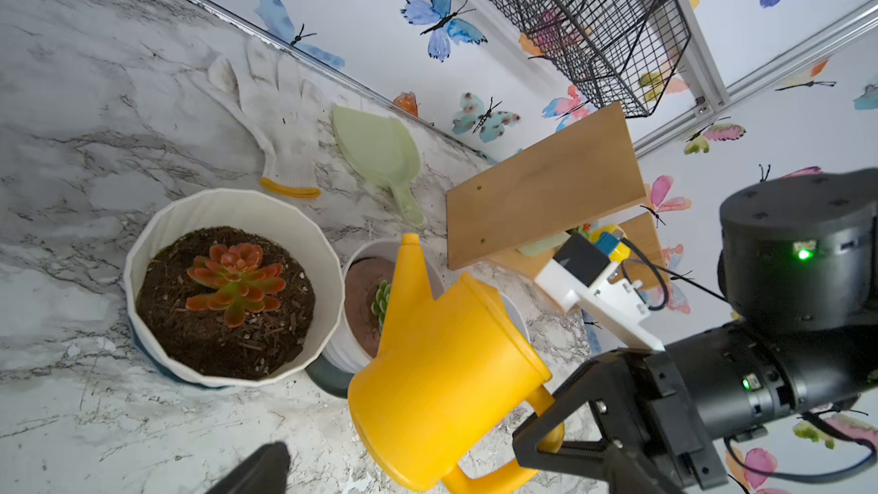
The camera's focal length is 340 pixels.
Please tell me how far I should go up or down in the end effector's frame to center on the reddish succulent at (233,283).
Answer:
3.5 centimetres down.
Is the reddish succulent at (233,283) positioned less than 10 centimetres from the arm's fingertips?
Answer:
No.
